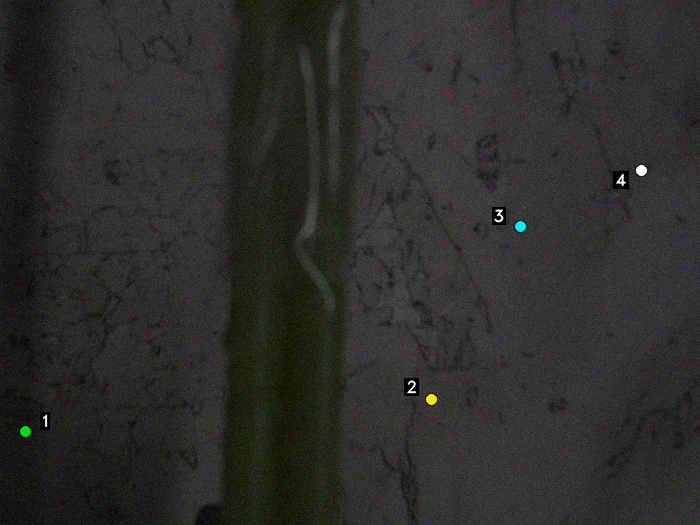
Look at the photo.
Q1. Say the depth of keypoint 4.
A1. 150 mm

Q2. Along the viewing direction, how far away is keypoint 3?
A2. 144 mm

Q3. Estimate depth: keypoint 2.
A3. 145 mm

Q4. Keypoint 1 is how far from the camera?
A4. 120 mm

